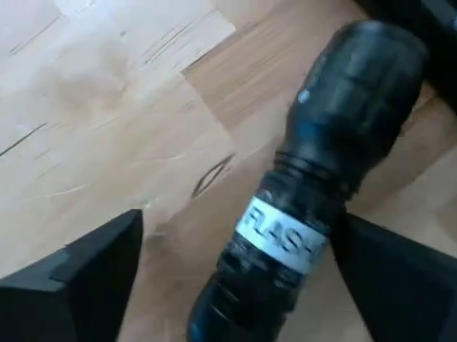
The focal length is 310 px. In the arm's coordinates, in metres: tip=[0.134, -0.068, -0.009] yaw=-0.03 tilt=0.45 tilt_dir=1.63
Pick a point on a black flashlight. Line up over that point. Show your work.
Black flashlight: at (309, 209)
Where the gripper would land: (244, 224)
Gap right in the picture ≈ 0.017 m
Gap up in the picture ≈ 0.007 m
Picture right, in the arm's axes = (cos(yaw), sin(yaw)) = (cos(-0.03), sin(-0.03)) = (1.000, -0.030)
Picture up, in the arm's axes = (-sin(yaw), cos(yaw)) = (0.030, 1.000)
Move = gap right * picture right + gap up * picture up = 0.017 * (1.000, -0.030) + 0.007 * (0.030, 1.000) = (0.017, 0.006) m
New position = tip + move = (0.134, -0.068) + (0.017, 0.006) = (0.151, -0.062) m
Length of the move = sqrt(0.017^2 + 0.006^2) = 0.018 m
Lined up before moving (within 0.02 m)? 0.018 < 0.02, so yes
